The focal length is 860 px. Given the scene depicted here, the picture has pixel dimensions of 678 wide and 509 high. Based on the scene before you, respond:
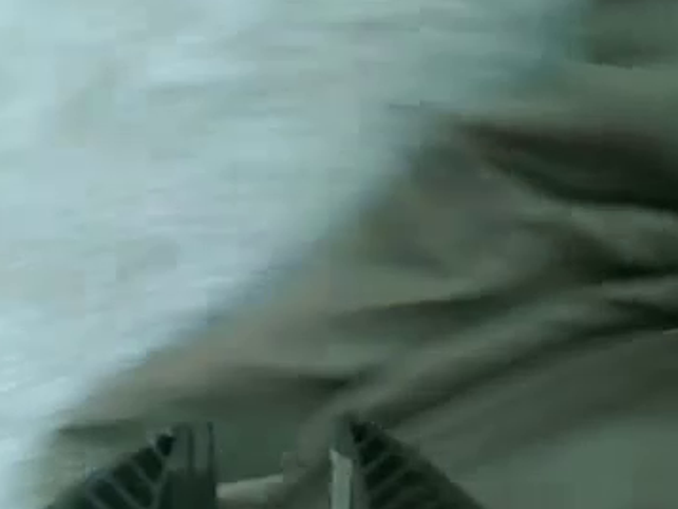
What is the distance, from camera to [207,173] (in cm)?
19.4

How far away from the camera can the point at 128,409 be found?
0.20 metres

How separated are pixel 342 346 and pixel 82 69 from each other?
0.271 ft

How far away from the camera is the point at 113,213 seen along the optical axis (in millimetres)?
194

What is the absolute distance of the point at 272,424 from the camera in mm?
187

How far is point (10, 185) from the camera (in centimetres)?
19.0

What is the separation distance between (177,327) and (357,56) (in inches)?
2.94

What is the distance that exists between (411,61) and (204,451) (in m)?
0.10

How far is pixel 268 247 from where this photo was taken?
0.20 metres

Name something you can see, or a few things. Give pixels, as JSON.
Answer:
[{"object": "olive shirt", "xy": [608, 377]}]

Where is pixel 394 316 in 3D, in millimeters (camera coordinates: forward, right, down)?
(181, 11, 13)

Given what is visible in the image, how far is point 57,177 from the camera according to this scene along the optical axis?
19.0cm

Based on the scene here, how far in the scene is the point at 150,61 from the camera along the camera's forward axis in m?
0.19

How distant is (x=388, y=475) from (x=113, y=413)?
0.11m

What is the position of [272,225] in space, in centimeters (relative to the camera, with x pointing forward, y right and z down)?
(19.8, -1.5, -0.7)
